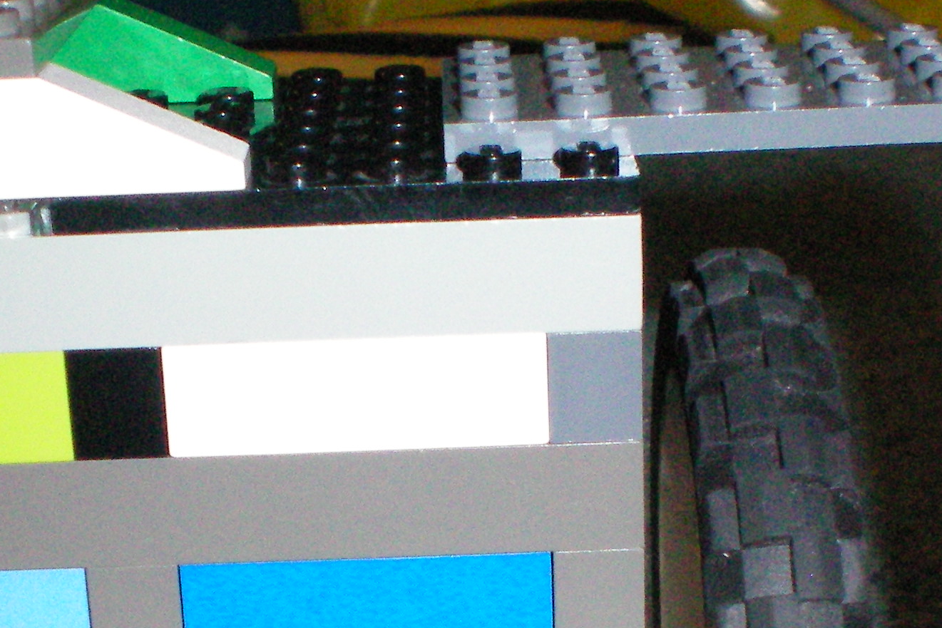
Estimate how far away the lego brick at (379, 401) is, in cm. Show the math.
Opposite edges: (164, 401), (548, 389)
True size ≈ 3.3 cm
Size in the image = √((548 − 164)² + (401 − 389)²) = 384 px
Focal length ≈ 2550 px
Depth = focal length × true size ÷ size in the image = 2550 × 3.3 ÷ 384 = 21.9 cm
